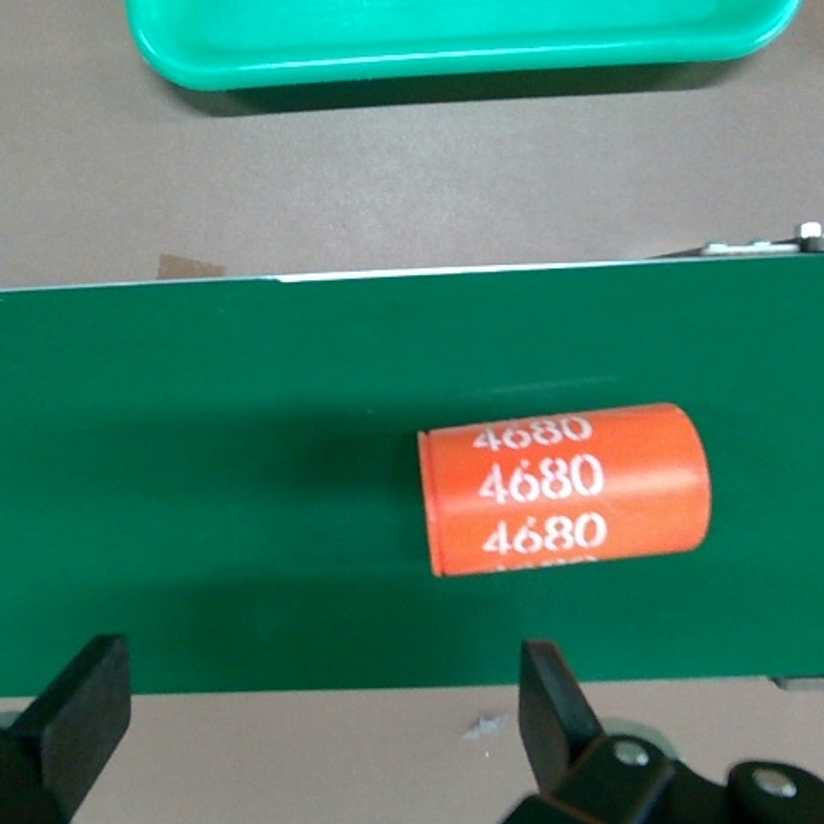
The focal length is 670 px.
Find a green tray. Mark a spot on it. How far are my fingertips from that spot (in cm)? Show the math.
Where the fingertips would meet: pixel (330, 658), depth ~ 16.4 cm
Green tray: pixel (207, 43), depth ~ 26.7 cm
Forward = object depth - fingertip depth = 26.7 - 16.4 = 10.3 cm
Right of the fingertips ~ -5.7 cm
Down from the fingertips ~ -21.0 cm
Straight-line distance = sqrt(forward**2 + right**2 + down**2) = sqrt(10.3**2 + (-5.7)**2 + (-21.0)**2) = 24.1 cm
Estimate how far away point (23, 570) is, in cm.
23.7
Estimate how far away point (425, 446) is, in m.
0.19
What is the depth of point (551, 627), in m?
0.24
